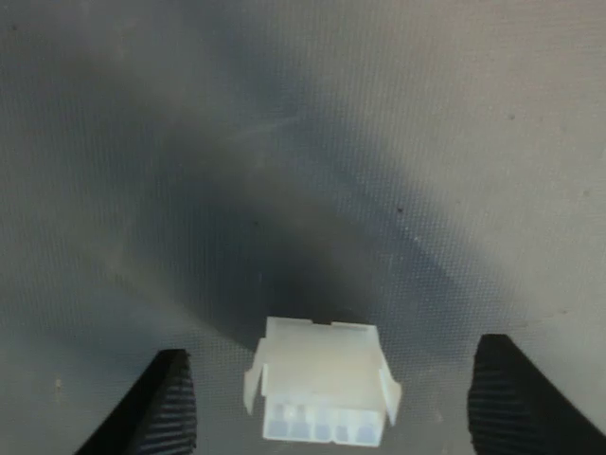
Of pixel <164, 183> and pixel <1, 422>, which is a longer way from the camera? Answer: pixel <1, 422>
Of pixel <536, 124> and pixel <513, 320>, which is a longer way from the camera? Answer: pixel <513, 320>
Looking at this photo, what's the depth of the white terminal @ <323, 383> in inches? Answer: around 4.3 in
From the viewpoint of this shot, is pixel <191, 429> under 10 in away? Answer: yes
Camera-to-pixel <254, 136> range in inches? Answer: around 4.2 in
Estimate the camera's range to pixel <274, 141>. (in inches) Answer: around 4.2 in
